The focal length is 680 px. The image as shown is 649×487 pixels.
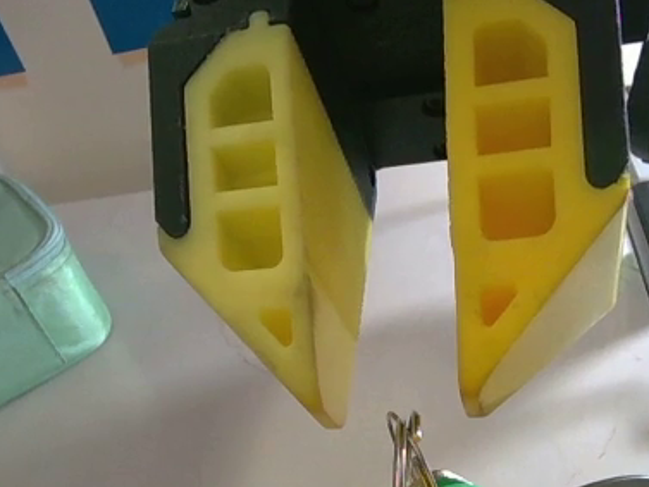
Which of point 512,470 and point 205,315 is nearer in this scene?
point 512,470

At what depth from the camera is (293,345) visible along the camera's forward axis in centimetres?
10.3

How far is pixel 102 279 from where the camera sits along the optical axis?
61.6cm

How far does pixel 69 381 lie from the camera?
49.9 centimetres

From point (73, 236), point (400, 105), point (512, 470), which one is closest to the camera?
point (400, 105)

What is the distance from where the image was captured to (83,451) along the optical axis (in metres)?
0.433

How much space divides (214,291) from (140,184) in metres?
0.790

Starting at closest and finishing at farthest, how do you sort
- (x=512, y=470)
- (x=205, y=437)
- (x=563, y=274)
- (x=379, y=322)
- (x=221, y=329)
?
(x=563, y=274) < (x=512, y=470) < (x=205, y=437) < (x=379, y=322) < (x=221, y=329)

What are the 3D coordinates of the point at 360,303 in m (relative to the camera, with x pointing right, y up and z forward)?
(0.008, -0.012, 0.137)

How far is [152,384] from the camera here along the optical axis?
1.549 feet

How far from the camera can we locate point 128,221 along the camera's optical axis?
702mm

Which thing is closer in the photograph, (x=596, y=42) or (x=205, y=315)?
(x=596, y=42)

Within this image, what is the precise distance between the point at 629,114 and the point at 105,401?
0.379 meters

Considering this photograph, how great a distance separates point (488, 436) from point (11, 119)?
0.719 m

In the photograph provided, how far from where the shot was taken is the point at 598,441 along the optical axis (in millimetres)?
332

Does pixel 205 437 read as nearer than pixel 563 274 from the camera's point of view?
No

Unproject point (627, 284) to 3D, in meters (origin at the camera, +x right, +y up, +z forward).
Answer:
(0.197, -0.027, 0.424)

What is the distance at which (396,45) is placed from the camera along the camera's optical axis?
0.141 m

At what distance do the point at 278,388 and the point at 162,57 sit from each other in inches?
13.27

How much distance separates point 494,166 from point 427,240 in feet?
1.445

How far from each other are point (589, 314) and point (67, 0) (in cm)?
77.0

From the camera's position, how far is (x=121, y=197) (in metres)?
0.757

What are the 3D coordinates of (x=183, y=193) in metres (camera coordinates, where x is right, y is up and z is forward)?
(-0.023, 0.008, 0.113)
